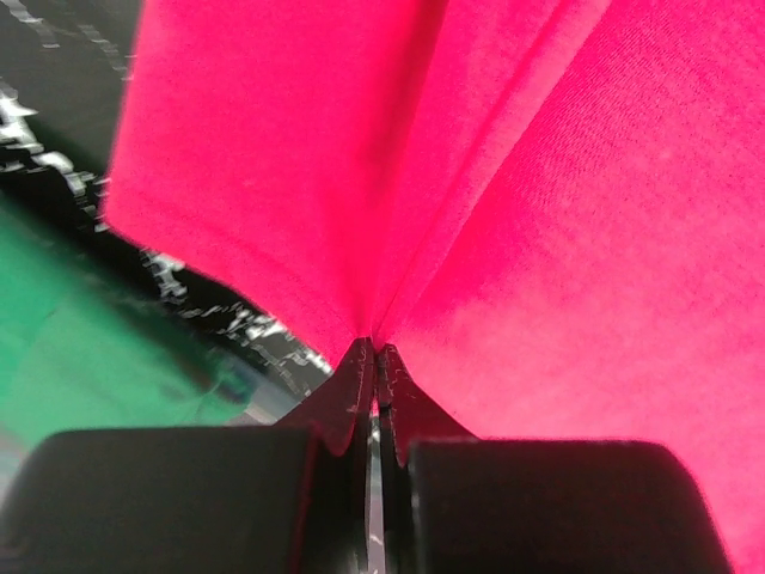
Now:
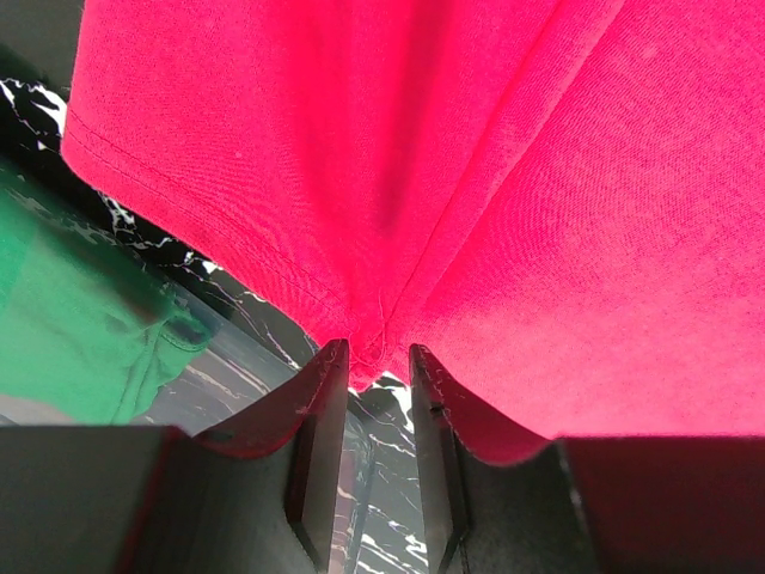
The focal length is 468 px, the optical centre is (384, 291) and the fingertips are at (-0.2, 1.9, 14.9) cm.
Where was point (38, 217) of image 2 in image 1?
[96, 290]
